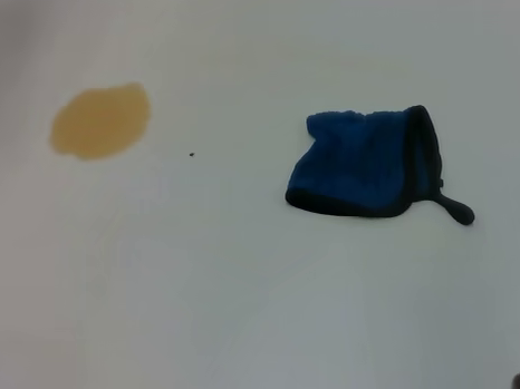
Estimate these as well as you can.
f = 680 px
Across, is the stain at pixel 100,124 bigger than 10 centimeters?

No.

